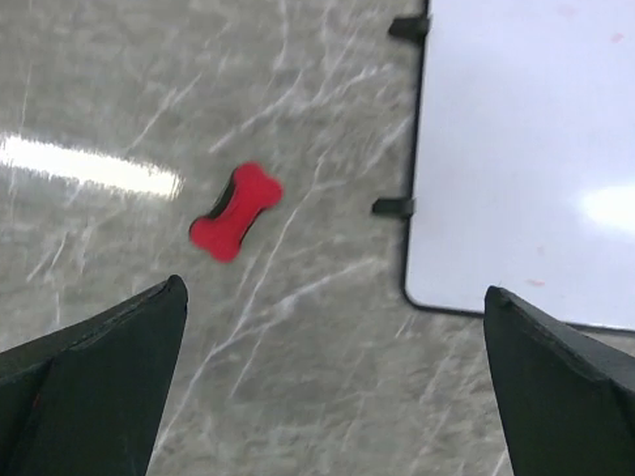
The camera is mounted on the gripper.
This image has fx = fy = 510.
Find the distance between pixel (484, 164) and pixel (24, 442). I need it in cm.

approximately 36.6 centimetres

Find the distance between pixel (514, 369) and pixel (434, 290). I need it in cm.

approximately 28.5 centimetres

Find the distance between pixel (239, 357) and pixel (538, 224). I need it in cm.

approximately 24.7 centimetres

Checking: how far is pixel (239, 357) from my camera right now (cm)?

approximately 39.5 centimetres

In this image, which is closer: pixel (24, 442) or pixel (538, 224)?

pixel (24, 442)

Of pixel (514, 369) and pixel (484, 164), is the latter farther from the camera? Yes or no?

yes

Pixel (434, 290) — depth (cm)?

approximately 40.2 centimetres

